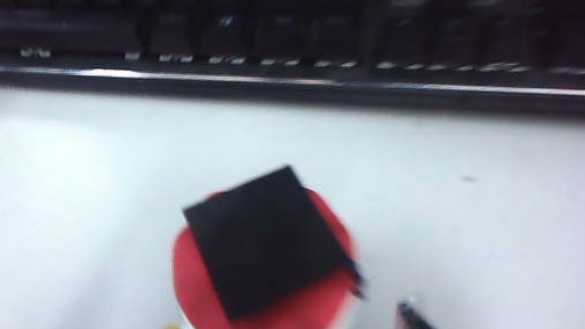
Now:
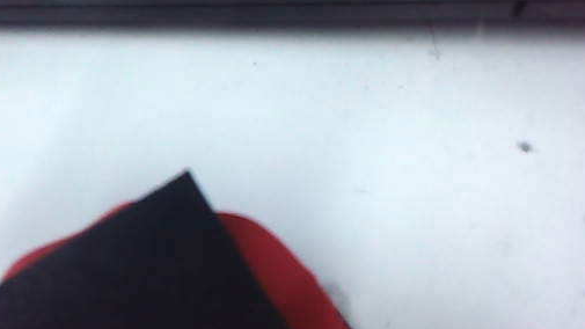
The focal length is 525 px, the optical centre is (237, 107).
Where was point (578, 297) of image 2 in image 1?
[491, 257]
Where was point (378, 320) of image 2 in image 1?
[381, 265]
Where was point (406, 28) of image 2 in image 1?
[400, 109]
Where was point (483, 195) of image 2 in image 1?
[441, 204]
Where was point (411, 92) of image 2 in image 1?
[402, 146]
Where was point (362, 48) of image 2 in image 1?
[373, 119]
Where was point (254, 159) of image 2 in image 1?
[309, 179]
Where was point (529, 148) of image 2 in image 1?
[470, 179]
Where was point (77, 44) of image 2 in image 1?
[197, 108]
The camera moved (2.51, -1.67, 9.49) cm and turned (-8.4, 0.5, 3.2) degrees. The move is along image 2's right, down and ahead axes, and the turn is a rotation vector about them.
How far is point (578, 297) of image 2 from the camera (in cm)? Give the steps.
Match in image 1: (491, 257)
Lens distortion: small
Without the rotation = (491, 257) rotated by (8.4, -0.5, -3.2) degrees = (484, 162)
Shift in y = 162 - 297 = -135 px
Pixels from centre = 162 - 107 = 55 px
Depth = (focal length * move down - pixels from centre * move ahead) / shift = (525 * (-1.67) - 55 * 9.49) / (-135) = (-876.75 - 521.95) / (-135) = -1398.7 / (-135) = 10.4 cm
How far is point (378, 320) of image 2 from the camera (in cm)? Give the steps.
Match in image 1: (381, 265)
Lens distortion: small
Without the rotation = (381, 265) rotated by (8.4, -0.5, -3.2) degrees = (378, 176)
Shift in y = 176 - 320 = -144 px
Pixels from centre = 176 - 107 = 69 px
Depth = (focal length * move down - pixels from centre * move ahead) / shift = (525 * (-1.67) - 69 * 9.49) / (-144) = (-876.75 - 654.81) / (-144) = -1531.56 / (-144) = 10.6 cm
